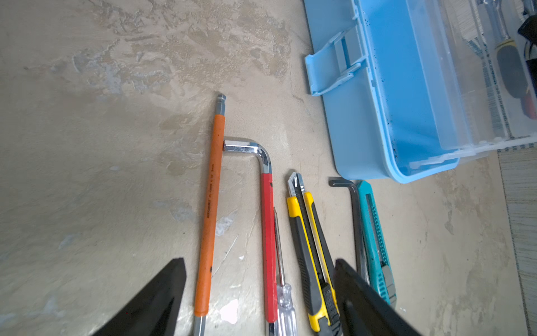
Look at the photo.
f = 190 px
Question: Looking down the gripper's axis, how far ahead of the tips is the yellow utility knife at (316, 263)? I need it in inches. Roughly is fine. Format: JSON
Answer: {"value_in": 3}

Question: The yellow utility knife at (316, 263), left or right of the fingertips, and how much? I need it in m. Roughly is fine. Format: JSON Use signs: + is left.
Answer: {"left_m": -0.06}

